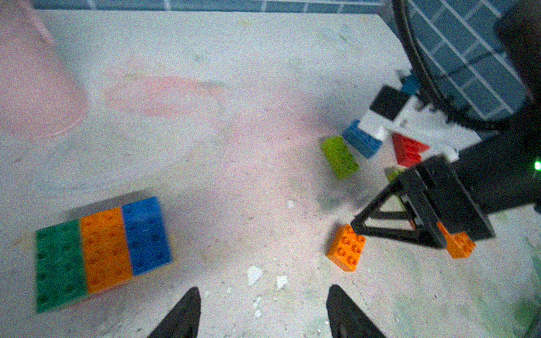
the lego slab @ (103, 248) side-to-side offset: 14.3 cm to the left
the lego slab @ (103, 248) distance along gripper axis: 6.3 cm
